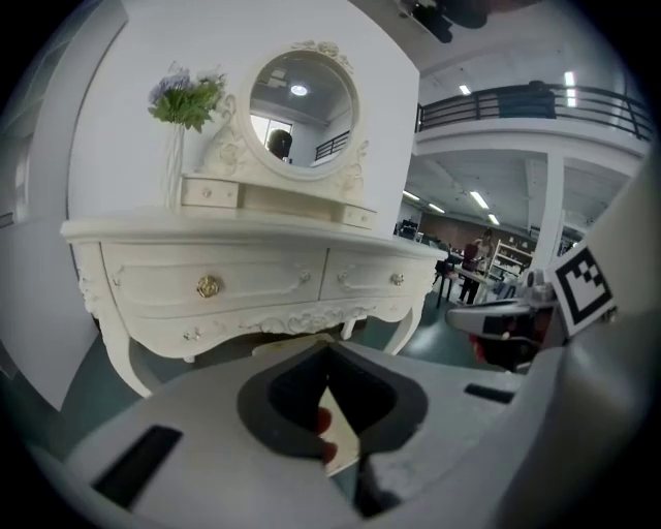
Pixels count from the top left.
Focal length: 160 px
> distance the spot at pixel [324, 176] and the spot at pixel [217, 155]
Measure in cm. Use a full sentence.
The direct distance between the spot at pixel [324, 176] and the spot at pixel [217, 155] works out to 37.0 cm.
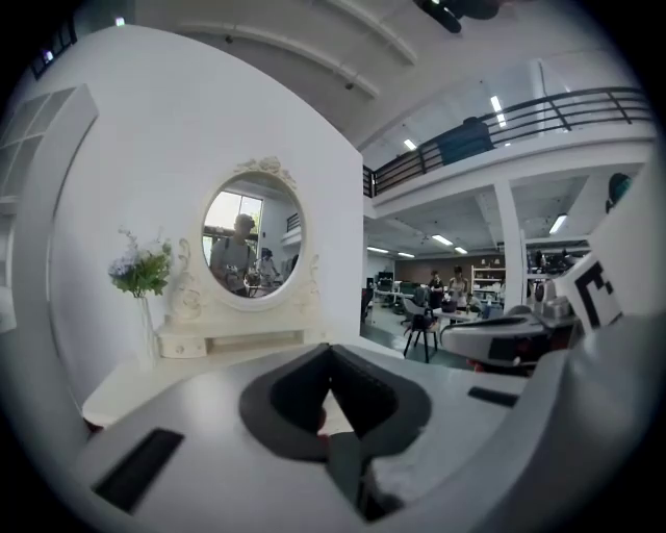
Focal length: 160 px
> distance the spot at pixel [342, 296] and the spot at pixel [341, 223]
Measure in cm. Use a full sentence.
The direct distance between the spot at pixel [342, 296] and the spot at pixel [341, 223] works out to 44.9 cm.
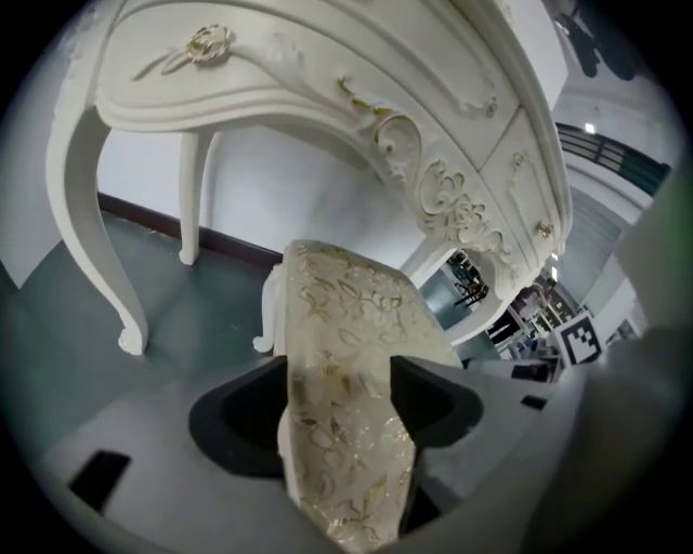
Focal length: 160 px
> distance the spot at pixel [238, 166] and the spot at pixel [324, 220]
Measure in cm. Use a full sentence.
The direct distance between the spot at pixel [238, 166] and the spot at pixel [324, 220] works out to 34.3 cm.
